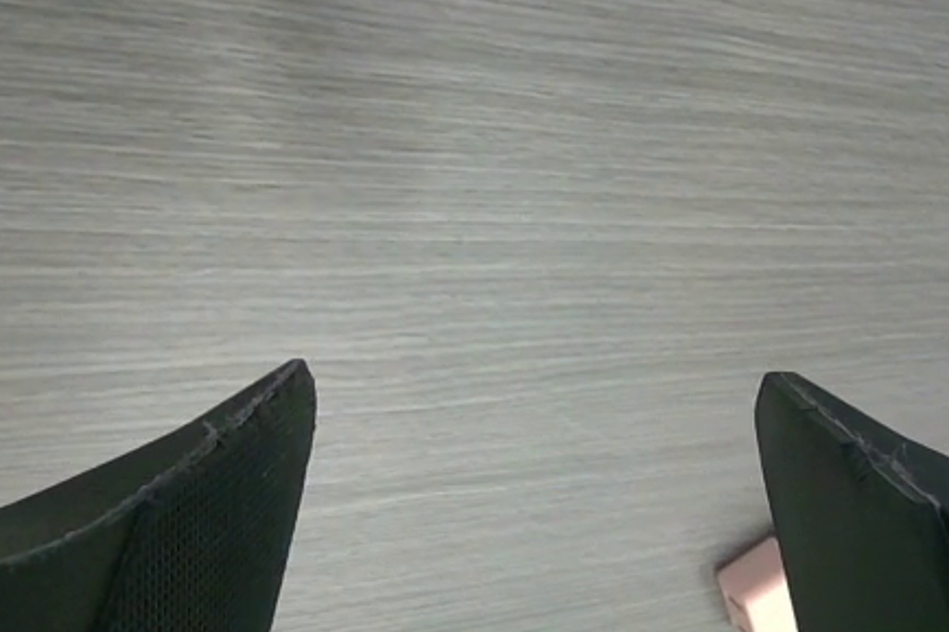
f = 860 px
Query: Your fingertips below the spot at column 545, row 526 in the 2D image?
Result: No.
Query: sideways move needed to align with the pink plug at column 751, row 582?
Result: 8.7 centimetres to the right.
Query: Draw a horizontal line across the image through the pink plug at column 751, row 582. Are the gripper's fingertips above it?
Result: Yes.
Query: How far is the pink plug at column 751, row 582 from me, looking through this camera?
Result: 37.8 centimetres from the camera.
